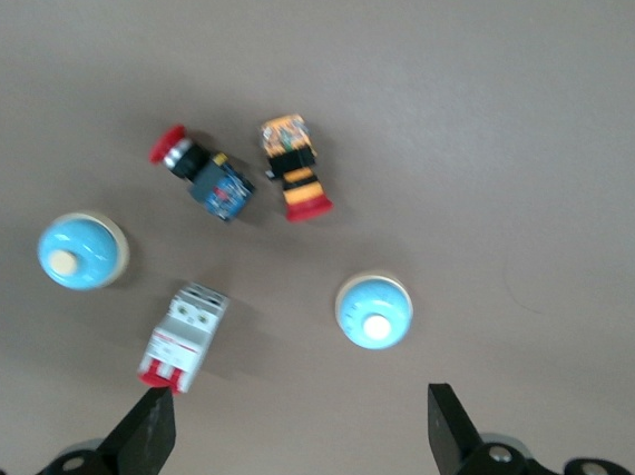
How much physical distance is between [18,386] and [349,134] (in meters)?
0.389

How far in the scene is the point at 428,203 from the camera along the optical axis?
351 mm

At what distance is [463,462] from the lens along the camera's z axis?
0.353 feet

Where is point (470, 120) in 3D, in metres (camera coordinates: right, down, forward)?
(0.120, -0.091, 0.332)

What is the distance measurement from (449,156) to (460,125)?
2.5 centimetres

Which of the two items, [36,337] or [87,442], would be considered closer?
[36,337]

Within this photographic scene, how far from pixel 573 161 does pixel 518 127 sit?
0.053 m

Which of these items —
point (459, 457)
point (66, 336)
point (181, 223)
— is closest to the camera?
point (459, 457)

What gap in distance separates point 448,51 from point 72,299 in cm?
37.9

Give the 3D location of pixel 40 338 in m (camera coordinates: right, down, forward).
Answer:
(-0.254, 0.093, 0.400)

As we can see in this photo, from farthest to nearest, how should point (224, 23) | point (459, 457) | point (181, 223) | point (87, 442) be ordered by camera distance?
point (87, 442) > point (181, 223) > point (224, 23) > point (459, 457)

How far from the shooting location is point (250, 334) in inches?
15.32

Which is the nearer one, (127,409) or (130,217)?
(130,217)

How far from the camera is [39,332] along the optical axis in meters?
0.398

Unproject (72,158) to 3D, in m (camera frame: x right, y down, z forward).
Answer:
(-0.200, -0.065, 0.355)

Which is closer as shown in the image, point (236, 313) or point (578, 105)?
point (578, 105)

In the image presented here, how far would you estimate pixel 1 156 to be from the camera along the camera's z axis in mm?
357

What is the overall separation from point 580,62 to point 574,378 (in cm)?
27.3

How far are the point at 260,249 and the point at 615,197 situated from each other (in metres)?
0.295

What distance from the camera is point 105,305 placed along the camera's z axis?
388 mm

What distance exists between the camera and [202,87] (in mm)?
335

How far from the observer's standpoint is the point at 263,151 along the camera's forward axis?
345 millimetres

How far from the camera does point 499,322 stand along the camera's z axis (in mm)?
374
